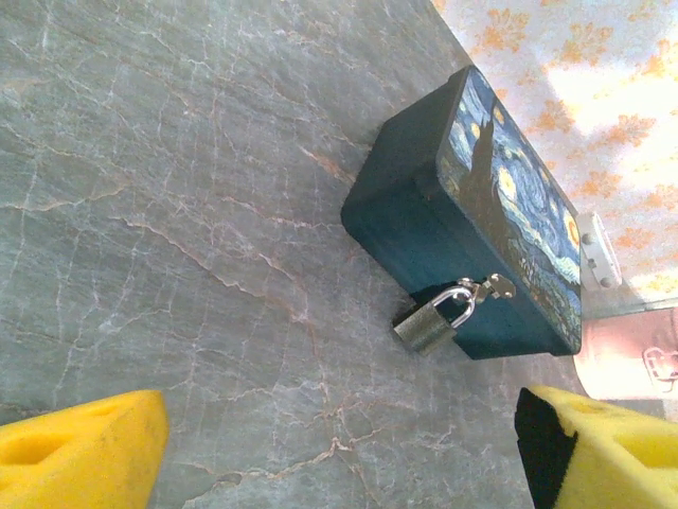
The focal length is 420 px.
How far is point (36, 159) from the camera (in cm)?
15.5
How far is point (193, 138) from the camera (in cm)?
20.4
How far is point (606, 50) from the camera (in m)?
0.479
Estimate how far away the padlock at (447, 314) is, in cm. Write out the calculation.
True size: about 5.1 cm
Endpoints: (405, 343), (474, 297)
Size in pixels = sqrt((474 - 405)^2 + (343 - 297)^2) = 83 px
Distance = focal length * true size / size in pixels = 420 * 5.1 / 83 = 25.8 cm
